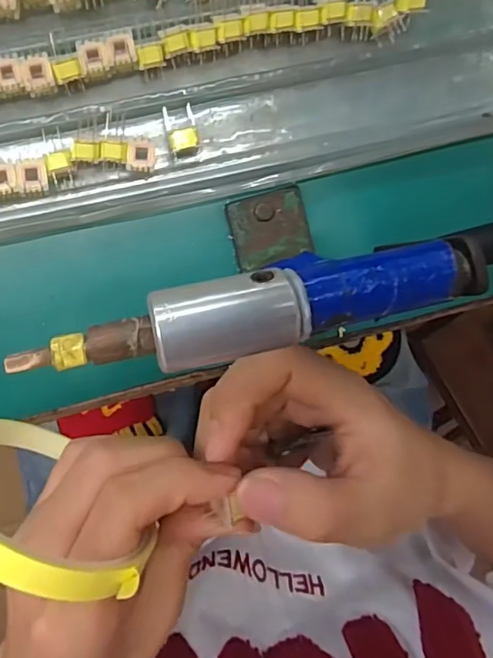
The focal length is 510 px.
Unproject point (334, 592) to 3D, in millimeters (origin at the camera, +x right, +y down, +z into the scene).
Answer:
(50, 157, 352)

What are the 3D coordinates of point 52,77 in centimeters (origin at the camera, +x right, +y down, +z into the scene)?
(-9.1, -11.8, 21.6)

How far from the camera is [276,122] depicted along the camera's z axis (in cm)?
25.8

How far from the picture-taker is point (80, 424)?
40.6 cm

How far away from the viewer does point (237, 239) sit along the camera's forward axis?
27.0 cm

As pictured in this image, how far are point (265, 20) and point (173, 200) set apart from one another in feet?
0.322

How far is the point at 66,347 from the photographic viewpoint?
0.146 meters

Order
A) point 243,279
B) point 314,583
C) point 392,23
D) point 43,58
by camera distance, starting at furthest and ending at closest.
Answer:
point 314,583
point 392,23
point 43,58
point 243,279

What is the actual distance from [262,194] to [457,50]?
133 millimetres

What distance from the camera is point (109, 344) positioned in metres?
0.148

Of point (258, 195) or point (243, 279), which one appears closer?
point (243, 279)

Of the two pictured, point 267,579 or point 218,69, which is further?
point 267,579

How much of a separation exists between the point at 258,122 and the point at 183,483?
177mm

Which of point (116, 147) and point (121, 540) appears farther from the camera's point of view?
point (116, 147)

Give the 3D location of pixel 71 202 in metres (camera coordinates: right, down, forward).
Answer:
(-0.086, -0.062, 0.235)

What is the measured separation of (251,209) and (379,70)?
97mm

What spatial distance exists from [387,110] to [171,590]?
245 mm

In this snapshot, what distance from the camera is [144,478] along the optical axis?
0.187 metres

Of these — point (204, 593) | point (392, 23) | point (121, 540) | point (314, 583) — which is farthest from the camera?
point (314, 583)

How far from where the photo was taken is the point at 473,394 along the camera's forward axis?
2.105 feet

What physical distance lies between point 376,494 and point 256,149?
0.166 m

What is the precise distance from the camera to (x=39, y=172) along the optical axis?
0.726ft

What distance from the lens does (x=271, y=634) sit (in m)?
0.324
